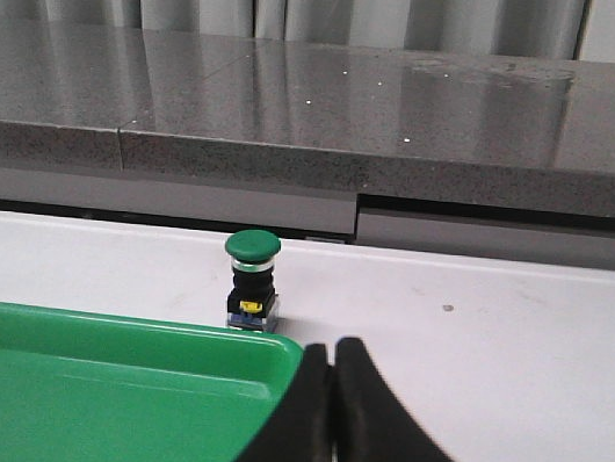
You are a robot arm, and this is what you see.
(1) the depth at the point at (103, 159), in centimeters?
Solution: Approximately 54.6 cm.
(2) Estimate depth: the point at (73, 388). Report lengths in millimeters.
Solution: Approximately 369 mm.
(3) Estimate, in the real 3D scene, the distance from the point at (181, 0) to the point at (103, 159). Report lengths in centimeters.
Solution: Approximately 58.0 cm.
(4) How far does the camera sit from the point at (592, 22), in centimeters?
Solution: Approximately 92.4 cm.
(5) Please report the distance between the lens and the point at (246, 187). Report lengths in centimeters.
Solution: Approximately 55.0 cm.
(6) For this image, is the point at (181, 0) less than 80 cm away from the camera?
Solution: Nope.
